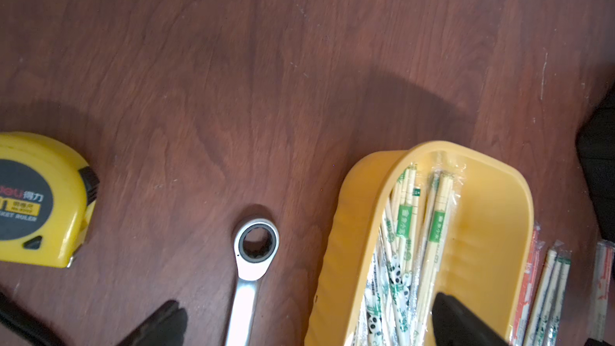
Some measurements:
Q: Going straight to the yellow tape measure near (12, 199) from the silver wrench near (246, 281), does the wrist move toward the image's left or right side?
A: Left
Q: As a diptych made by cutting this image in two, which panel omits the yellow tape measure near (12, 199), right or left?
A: Right
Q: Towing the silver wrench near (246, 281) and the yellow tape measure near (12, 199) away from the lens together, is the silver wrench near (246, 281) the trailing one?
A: No
